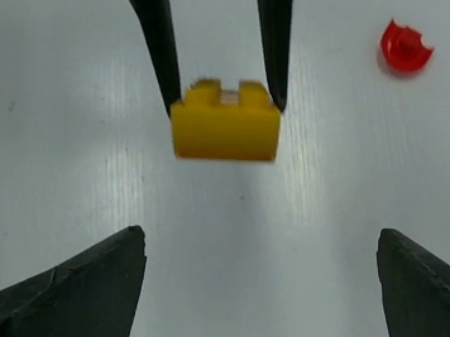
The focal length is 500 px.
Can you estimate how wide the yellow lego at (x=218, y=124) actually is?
About 2.1 cm
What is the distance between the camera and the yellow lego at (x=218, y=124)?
About 14.5 cm
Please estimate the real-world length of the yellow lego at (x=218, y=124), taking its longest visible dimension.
About 3.1 cm
